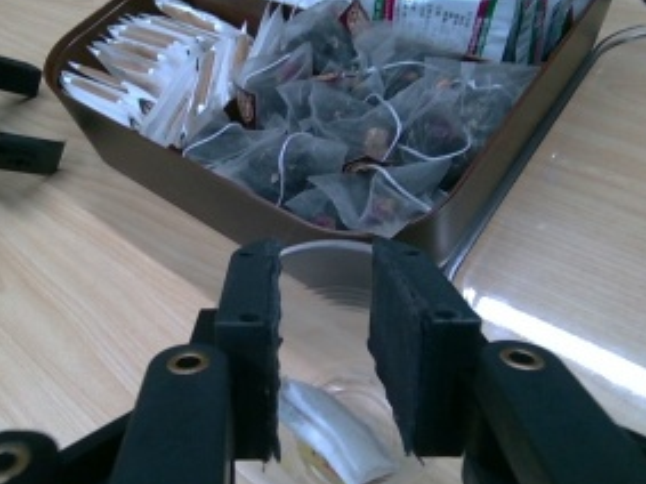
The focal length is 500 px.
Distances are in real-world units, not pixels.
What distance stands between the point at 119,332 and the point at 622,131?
285 mm

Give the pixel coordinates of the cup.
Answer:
(325,313)

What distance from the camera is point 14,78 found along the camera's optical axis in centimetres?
34.8

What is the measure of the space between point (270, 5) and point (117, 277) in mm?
181

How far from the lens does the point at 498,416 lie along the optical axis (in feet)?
0.218

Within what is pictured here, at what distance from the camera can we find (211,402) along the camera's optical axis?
2.40 inches

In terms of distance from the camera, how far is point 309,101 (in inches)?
8.83

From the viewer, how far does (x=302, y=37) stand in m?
0.251

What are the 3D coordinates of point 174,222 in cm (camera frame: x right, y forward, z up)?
(-8.6, 28.0, 1.1)

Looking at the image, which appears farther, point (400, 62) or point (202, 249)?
point (202, 249)

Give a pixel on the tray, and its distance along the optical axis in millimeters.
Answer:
(176, 188), 258 millimeters

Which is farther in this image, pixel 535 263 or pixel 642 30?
pixel 642 30

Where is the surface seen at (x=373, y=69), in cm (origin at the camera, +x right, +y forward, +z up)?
(2.4, 24.6, 8.5)

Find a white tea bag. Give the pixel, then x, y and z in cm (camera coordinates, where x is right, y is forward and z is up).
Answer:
(329,439), at (0.2, 16.4, -6.5)

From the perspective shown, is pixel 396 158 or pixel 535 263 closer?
pixel 396 158

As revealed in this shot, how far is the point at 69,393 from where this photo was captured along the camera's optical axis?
23.1cm

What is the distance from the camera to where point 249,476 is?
20.0cm

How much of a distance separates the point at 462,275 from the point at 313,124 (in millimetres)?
101

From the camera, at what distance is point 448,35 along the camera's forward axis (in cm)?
25.3

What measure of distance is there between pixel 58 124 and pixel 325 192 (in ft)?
0.813
